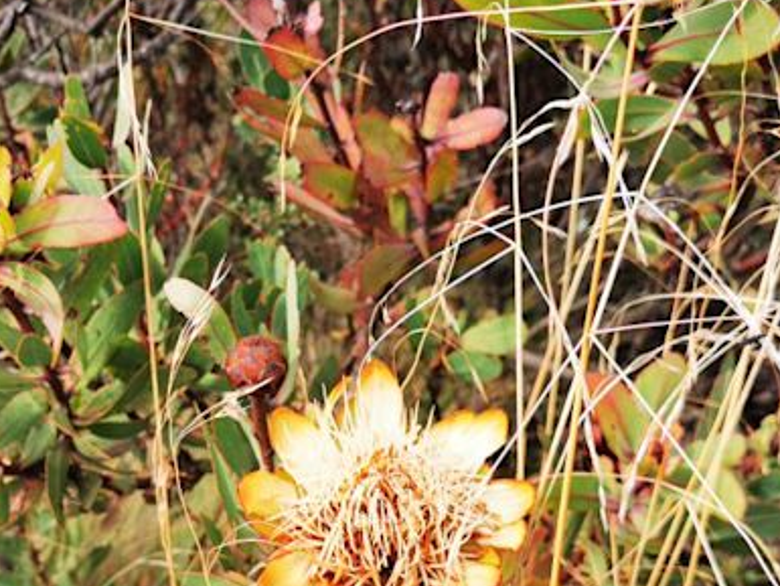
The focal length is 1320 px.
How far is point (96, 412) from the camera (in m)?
0.639
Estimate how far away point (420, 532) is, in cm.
49.9
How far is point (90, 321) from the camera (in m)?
0.619
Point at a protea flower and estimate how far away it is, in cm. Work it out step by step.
Pixel: (383, 505)
Opposite edges: (240, 499), (527, 511)
Span in pixels = √((527 - 240)² + (511 - 499)²) = 287 px
Physical span ≈ 11.1 cm
Distance = focal length × physical span / span in pixels = 1320 × 11.1 / 287 = 51.1 cm
